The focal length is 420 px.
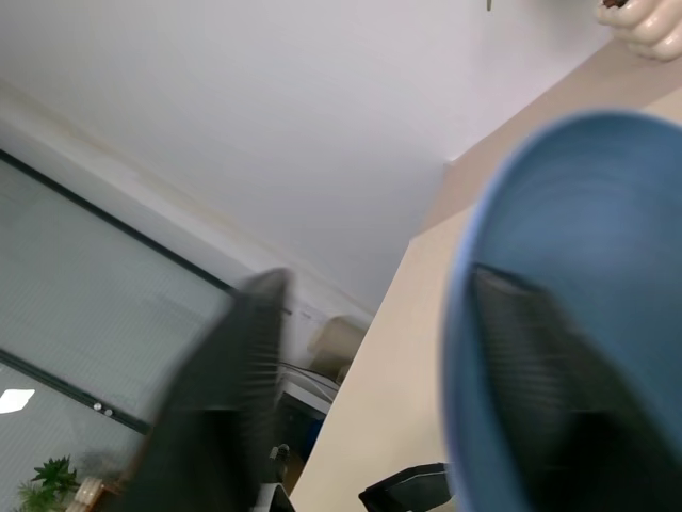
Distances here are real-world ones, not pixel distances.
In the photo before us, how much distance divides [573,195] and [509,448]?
3.34 inches

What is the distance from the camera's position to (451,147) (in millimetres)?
826

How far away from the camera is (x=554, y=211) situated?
0.124 meters

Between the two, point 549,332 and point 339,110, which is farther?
point 339,110

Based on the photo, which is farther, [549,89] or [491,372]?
[549,89]

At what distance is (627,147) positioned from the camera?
12.2 cm

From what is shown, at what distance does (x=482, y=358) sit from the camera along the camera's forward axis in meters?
0.081

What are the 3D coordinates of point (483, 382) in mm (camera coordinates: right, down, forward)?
(28, 24, 80)

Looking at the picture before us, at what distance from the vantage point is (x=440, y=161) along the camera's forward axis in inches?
33.95

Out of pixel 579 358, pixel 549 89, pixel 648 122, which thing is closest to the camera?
pixel 579 358

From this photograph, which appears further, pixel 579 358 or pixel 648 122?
pixel 648 122

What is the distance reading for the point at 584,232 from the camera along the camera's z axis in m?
0.130

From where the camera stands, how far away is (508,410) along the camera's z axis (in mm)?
72

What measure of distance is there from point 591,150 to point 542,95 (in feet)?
2.093

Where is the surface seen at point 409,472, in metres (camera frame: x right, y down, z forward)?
(0.042, 0.120, 0.235)

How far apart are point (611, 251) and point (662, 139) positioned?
0.117ft

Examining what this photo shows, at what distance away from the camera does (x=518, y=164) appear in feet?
0.360

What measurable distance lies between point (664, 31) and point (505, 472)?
1.732 feet

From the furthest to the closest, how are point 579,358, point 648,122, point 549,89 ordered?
point 549,89
point 648,122
point 579,358

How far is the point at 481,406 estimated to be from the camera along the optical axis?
0.262 feet

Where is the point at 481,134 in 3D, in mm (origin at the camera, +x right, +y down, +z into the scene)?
(271, -227, 777)

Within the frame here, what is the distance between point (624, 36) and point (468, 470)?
0.533 metres

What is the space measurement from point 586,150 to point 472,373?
0.256 feet
